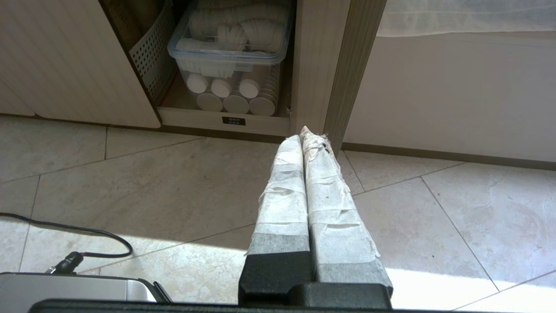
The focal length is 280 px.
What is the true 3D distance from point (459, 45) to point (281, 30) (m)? 0.447 meters.
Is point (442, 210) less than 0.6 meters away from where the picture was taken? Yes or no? No.
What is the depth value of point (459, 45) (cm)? 56.5 centimeters.
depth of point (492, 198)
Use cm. 82.0 centimeters.
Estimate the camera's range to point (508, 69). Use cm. 59.6 centimeters.
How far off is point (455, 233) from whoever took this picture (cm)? 75.6 centimeters.
